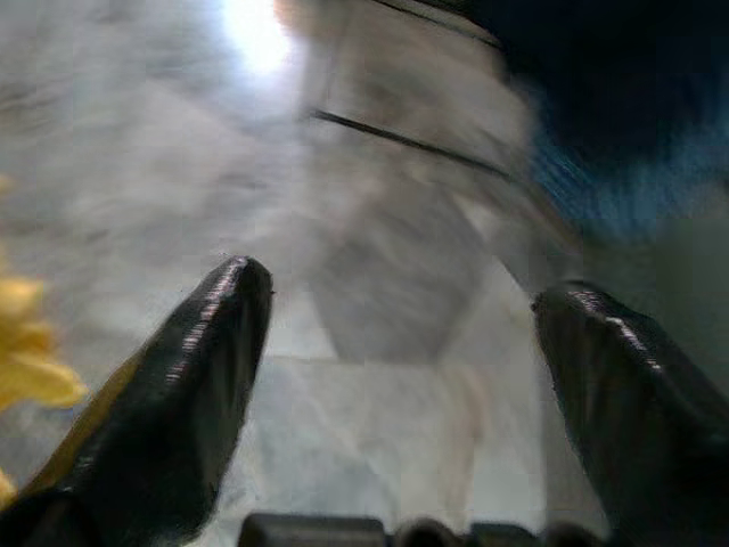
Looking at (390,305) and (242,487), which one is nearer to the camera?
(242,487)

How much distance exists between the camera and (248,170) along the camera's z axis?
1.020 metres

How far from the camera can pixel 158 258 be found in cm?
87.2

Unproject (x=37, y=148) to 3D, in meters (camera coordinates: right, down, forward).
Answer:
(-0.662, -0.241, 0.932)

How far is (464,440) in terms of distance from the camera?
825 mm

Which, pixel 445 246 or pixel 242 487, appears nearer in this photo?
pixel 242 487

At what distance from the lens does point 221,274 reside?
0.295ft

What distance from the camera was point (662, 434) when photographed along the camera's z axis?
63 millimetres

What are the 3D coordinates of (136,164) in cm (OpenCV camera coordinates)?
(-47.7, -21.6, 96.2)

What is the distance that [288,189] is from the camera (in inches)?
39.99

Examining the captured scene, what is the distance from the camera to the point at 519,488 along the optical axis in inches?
31.72

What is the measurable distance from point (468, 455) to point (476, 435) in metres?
0.038

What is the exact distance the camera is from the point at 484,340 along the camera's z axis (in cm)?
93.0

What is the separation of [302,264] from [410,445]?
39.4 centimetres

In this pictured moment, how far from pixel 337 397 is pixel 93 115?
0.805m

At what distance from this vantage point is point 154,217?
0.910 metres

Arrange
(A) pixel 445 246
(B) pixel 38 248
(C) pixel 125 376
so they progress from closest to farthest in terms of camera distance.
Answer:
(C) pixel 125 376 < (B) pixel 38 248 < (A) pixel 445 246

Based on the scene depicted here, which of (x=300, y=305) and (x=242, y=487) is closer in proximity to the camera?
(x=242, y=487)

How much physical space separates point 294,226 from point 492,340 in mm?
470

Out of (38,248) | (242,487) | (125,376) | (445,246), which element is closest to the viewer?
(125,376)

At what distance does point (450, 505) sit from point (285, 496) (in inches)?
10.81

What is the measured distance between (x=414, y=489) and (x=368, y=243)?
0.481 meters

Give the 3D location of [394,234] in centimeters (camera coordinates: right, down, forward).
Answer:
(6.6, -7.5, 101.7)
